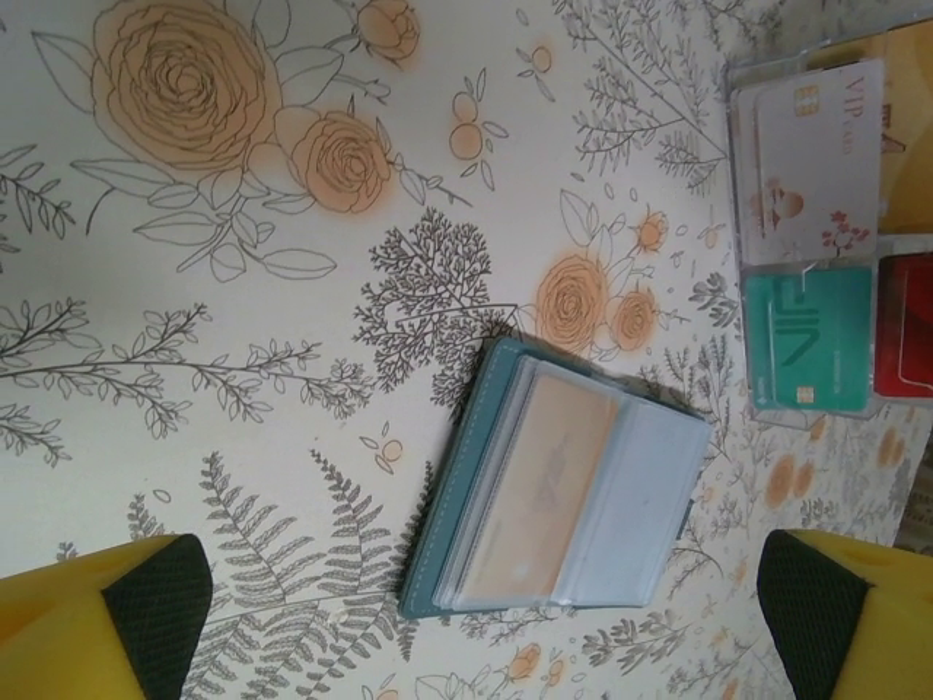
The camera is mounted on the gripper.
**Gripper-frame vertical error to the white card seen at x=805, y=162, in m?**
Up by 0.037 m

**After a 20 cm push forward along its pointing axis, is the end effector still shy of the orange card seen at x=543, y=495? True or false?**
False

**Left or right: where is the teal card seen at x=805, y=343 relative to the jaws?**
Right

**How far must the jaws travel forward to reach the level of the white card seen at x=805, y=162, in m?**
0.200 m

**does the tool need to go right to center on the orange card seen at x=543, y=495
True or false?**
True

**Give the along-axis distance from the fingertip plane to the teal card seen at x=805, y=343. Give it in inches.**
8.0 in

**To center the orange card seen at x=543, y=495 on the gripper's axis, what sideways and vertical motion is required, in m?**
Right by 0.026 m and down by 0.075 m

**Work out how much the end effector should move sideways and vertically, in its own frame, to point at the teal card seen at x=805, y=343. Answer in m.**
Right by 0.175 m and down by 0.056 m

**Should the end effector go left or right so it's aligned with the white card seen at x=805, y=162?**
Right

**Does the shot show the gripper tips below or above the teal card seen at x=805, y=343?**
Below

